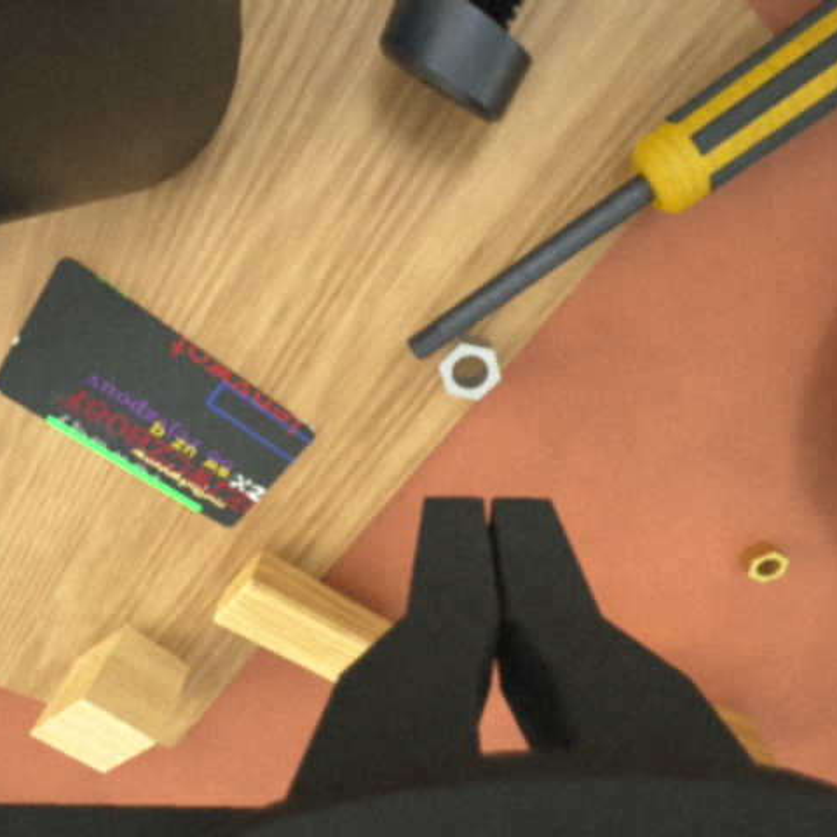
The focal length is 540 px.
The block at (297, 616) is the target. How far do I shift sideways and vertically to align (centimeters)?
Answer:
5.6 centimetres left, then 9.4 centimetres down
In gripper coordinates, how is the cube at (114, 700) offset from the fingertips (centimeters)?
Answer:
12.5 centimetres left, then 12.6 centimetres down, then 5.0 centimetres forward
left or right to line up w/ pixel (32, 537)?
Answer:
Left
Is the screwdriver on the gripper's right or left side?
Answer:
Right
What planar nudge makes the fingers point straight at the nut at (768, 565) (centimeters)?
Answer:
11.8 centimetres right, then 8.7 centimetres down
